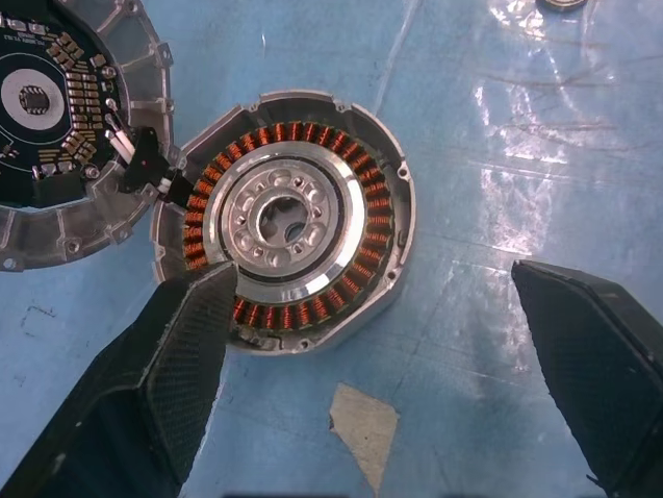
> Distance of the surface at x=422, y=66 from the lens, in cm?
17.6 centimetres
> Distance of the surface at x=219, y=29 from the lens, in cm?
20.6 centimetres
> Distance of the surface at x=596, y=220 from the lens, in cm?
14.6 centimetres
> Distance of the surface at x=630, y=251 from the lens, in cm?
14.1 centimetres
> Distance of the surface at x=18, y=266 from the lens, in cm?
11.0 centimetres
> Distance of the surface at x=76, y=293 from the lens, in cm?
18.6 centimetres
